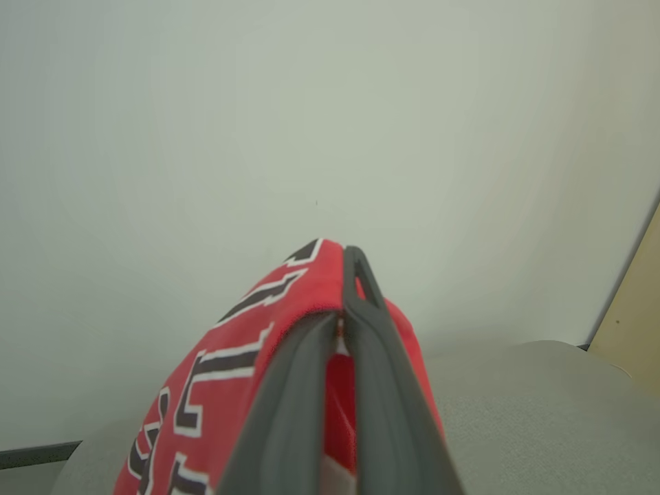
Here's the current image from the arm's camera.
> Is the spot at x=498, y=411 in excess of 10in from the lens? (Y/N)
Y
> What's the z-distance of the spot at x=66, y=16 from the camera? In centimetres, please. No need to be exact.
46cm
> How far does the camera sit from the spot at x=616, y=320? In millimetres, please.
960mm
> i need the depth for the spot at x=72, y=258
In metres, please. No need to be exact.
0.56m
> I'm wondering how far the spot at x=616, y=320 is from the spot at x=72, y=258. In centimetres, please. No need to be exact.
134cm
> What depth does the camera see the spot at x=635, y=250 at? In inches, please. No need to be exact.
39in
